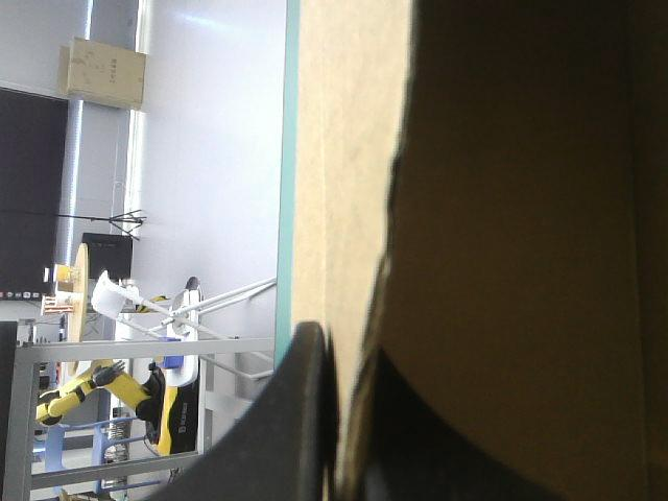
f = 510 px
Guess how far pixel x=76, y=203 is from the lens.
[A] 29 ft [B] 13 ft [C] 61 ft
[B] 13 ft
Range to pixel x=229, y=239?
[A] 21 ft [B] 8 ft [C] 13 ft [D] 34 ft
[B] 8 ft
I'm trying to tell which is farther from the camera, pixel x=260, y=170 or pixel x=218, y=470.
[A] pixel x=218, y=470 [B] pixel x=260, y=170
[B] pixel x=260, y=170
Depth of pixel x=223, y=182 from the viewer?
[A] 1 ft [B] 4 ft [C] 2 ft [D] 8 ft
[D] 8 ft
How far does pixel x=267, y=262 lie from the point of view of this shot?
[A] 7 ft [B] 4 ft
[A] 7 ft
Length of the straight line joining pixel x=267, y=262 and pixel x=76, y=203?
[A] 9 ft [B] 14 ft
[A] 9 ft
